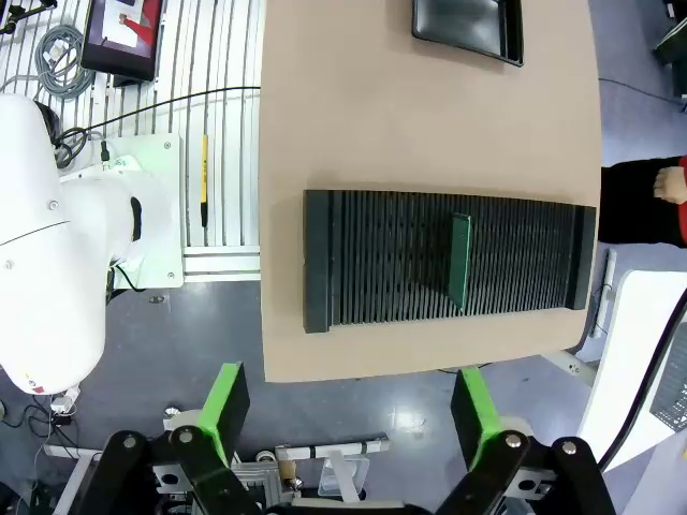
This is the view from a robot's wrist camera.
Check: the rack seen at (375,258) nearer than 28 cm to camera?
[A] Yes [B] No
B
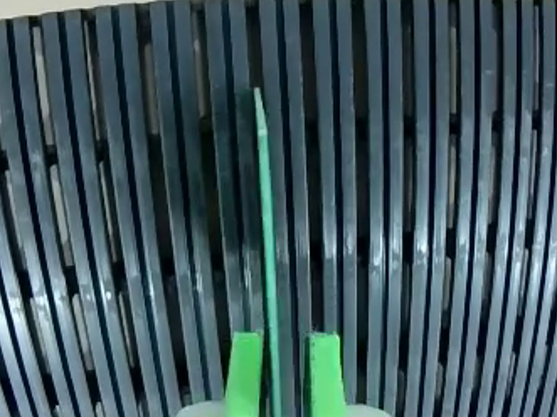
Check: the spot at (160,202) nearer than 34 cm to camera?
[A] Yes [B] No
A
